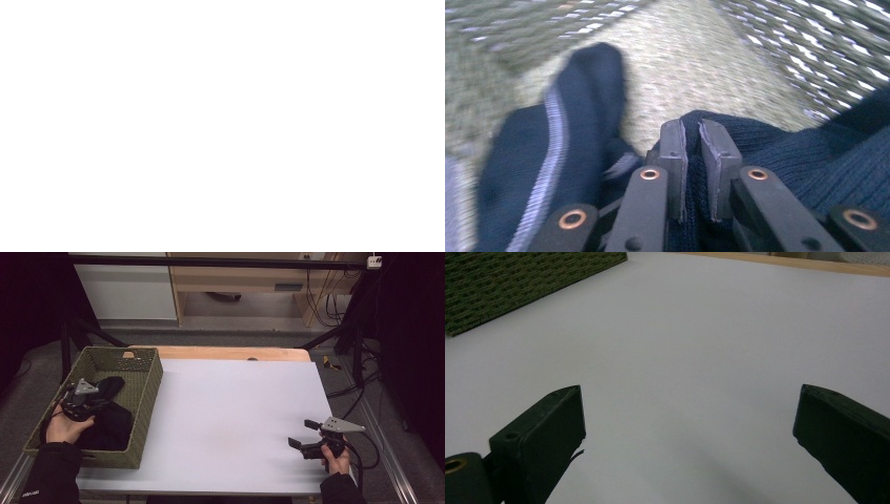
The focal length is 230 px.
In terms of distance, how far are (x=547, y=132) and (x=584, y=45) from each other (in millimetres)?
147

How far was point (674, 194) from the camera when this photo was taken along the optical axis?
3.07 inches

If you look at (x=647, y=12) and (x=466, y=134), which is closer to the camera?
(x=466, y=134)

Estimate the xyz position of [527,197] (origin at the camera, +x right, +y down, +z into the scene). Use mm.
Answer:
(-86, 44, 139)

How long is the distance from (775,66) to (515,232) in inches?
9.20

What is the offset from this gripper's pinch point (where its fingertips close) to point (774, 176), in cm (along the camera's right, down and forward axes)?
(2.3, 0.8, -4.3)

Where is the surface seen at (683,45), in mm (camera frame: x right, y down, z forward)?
(17, -86, 244)

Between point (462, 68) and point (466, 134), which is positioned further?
point (462, 68)

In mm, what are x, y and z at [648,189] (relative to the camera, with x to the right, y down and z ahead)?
(-5, 18, 66)

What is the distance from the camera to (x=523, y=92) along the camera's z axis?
26.4 centimetres

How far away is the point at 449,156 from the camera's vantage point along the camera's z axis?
5.82 inches

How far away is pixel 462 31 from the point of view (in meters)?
0.218

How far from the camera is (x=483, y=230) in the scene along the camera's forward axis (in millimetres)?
134

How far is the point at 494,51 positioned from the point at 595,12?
117mm

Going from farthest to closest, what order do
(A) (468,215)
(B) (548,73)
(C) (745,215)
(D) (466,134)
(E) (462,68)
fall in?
1. (B) (548,73)
2. (E) (462,68)
3. (D) (466,134)
4. (A) (468,215)
5. (C) (745,215)

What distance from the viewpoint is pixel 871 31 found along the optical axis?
0.410 ft

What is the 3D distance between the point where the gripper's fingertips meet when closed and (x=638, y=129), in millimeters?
110

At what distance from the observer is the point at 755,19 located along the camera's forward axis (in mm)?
208

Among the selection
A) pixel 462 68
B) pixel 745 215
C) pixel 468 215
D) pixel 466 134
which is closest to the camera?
pixel 745 215

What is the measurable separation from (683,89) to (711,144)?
0.142 meters

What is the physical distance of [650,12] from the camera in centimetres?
27.3

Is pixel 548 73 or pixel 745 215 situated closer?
pixel 745 215

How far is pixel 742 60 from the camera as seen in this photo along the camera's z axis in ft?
0.731

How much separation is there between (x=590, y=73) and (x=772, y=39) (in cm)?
16.3

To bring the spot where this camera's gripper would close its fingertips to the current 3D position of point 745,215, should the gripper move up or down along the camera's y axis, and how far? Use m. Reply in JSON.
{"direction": "down", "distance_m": 0.018}

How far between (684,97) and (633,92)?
54 millimetres

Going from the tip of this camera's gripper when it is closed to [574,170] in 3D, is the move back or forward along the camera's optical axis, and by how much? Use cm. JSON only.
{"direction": "forward", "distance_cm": 3.8}
